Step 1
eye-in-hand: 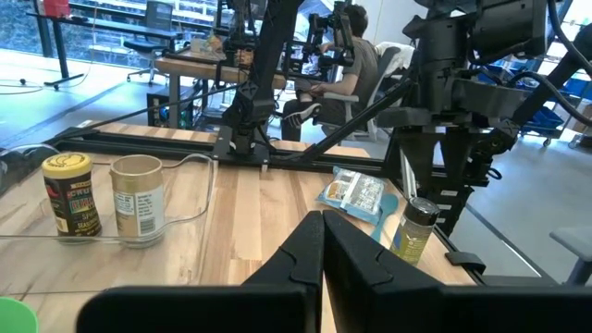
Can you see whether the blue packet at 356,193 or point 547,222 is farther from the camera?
Point 547,222.

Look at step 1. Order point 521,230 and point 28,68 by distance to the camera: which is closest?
Point 521,230.

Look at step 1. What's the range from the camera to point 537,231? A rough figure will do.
7 ft.

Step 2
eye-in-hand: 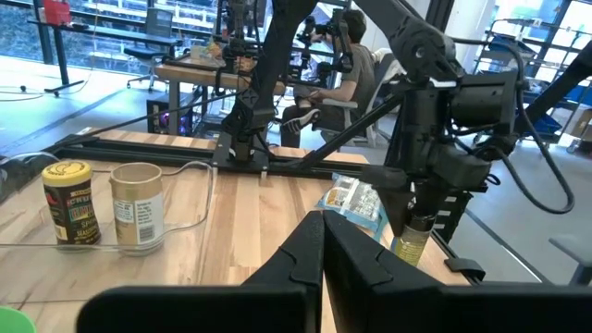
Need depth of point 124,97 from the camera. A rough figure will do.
13 ft.

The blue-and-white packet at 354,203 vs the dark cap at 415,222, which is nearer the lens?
The dark cap.

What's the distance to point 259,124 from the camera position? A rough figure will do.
2 ft.

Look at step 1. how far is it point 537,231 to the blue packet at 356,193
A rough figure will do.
8 ft.

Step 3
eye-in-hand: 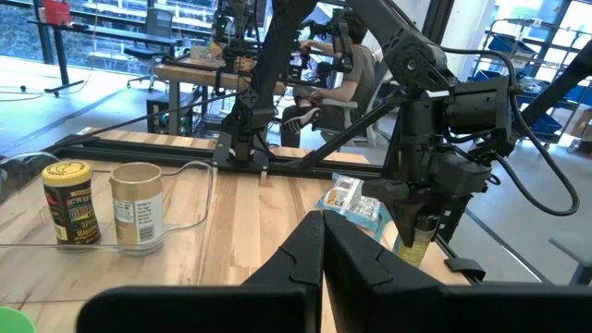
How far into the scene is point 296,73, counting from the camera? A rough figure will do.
7 ft.

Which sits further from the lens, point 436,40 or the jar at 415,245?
Point 436,40.

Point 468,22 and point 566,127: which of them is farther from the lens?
Point 566,127.

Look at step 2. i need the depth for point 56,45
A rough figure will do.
12 ft.

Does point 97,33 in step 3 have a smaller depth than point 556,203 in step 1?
No.

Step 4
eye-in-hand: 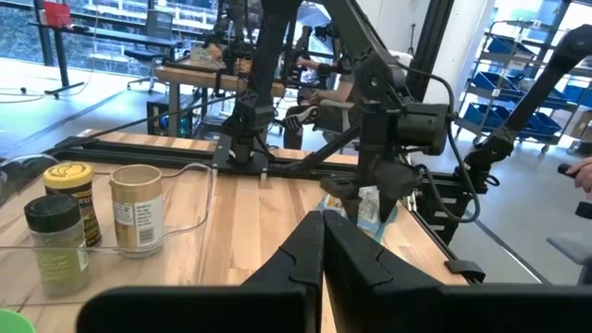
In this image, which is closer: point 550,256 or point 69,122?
Point 550,256.

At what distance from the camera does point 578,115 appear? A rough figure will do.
13 ft.

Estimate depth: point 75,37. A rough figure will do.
12 ft.

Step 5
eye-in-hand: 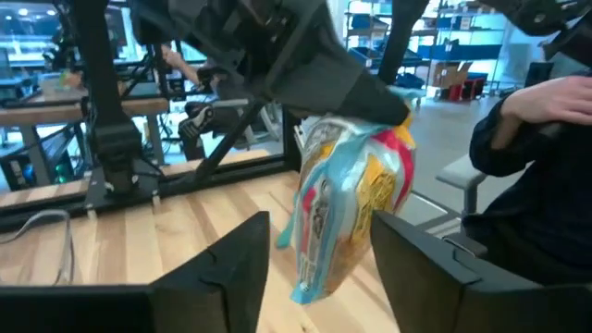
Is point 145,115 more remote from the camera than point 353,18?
No.

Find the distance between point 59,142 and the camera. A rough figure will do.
6 ft.

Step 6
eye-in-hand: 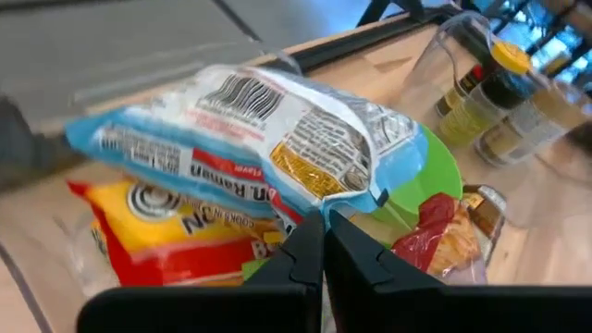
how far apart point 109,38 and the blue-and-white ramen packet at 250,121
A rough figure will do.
5 ft.

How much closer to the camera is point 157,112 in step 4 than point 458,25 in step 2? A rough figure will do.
4 ft.

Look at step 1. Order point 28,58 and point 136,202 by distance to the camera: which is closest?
Point 136,202.

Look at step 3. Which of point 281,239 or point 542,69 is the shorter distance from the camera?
Point 281,239.

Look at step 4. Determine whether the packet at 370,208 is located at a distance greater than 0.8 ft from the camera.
Yes.

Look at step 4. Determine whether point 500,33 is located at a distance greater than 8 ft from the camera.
Yes.

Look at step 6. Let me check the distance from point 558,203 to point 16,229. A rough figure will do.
2 ft.

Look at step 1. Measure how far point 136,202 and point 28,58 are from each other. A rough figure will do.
16 ft.

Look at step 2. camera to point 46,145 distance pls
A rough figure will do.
8 ft.

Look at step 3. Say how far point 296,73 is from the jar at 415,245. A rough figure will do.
6 ft.

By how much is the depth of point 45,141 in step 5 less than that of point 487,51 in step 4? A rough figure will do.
7 ft.

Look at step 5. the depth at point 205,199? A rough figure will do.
2 ft.

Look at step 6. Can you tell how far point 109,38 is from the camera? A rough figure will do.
5 ft.

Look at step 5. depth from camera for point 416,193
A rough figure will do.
8 ft.

